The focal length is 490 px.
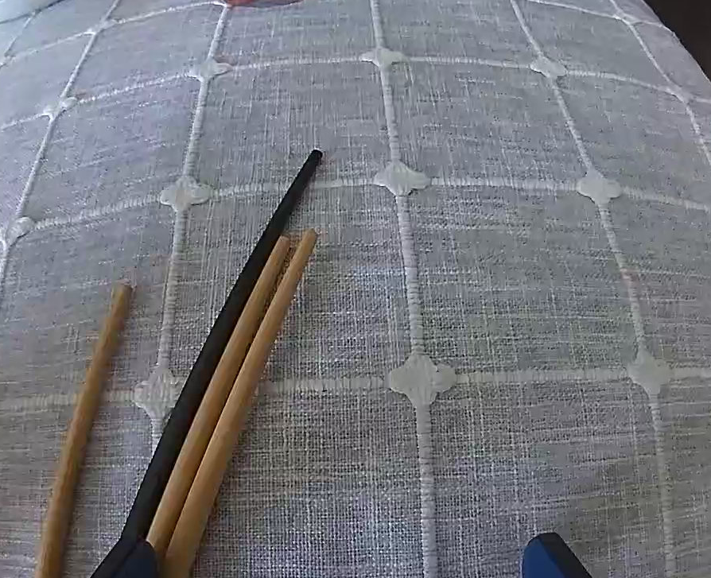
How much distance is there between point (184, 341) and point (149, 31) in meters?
0.178

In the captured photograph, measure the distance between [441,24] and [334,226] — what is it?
129 mm

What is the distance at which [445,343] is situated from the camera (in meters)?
0.133

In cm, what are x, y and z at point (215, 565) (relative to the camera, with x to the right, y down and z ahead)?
(-3.6, 6.8, 10.4)

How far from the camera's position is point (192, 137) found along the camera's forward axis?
0.561 ft

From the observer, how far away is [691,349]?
13.2 centimetres

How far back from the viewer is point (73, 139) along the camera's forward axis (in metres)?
0.176

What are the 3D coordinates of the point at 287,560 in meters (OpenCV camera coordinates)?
(-0.017, 0.065, 0.106)

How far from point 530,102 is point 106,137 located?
0.167 meters

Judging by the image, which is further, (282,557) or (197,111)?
(197,111)

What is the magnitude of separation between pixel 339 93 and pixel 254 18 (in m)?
0.076

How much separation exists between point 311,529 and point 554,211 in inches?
4.90

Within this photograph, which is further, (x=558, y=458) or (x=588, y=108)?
(x=588, y=108)

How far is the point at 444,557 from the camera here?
0.106 meters

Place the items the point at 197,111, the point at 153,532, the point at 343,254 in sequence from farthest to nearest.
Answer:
the point at 197,111
the point at 343,254
the point at 153,532

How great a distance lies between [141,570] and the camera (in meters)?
0.086

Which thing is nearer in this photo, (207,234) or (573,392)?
(573,392)

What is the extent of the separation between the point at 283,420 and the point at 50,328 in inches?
3.32

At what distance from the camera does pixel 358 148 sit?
0.166 meters

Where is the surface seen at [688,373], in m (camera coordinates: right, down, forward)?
(0.105, 0.020, 0.128)

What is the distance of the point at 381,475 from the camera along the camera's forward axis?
0.380 ft

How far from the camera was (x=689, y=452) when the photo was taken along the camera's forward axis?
4.57 inches

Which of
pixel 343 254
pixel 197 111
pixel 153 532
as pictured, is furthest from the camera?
pixel 197 111
